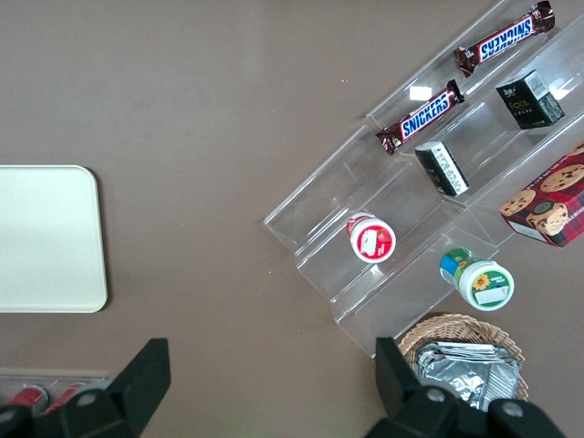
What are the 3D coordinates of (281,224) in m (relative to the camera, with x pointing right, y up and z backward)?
(-0.027, -0.014, -0.610)

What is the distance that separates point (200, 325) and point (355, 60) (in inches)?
20.40

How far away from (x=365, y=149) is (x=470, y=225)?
19.7cm

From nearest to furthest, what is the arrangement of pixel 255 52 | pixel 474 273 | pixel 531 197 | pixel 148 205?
pixel 474 273 < pixel 531 197 < pixel 255 52 < pixel 148 205

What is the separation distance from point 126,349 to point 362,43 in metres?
0.663

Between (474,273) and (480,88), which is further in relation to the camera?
(480,88)

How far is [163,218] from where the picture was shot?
2.026 feet

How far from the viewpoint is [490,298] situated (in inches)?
14.66

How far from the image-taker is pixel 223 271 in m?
0.630

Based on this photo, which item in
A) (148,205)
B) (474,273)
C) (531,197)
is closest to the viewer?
(474,273)

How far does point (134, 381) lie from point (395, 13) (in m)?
0.608

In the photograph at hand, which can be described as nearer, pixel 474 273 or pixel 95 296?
pixel 474 273

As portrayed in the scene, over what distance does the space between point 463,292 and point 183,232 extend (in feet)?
1.450

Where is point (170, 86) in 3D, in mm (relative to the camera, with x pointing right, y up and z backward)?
(-203, 208, -580)

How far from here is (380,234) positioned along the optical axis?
15.95 inches

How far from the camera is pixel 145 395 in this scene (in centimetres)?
11.9

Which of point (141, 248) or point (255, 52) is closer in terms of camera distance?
point (255, 52)

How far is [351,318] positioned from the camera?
0.576 metres

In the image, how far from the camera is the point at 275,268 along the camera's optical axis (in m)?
0.628

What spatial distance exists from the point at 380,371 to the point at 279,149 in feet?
1.622

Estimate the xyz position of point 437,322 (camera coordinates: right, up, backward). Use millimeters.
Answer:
(233, -177, -606)

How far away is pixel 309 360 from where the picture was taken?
0.656m

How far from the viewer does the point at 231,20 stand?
0.561m
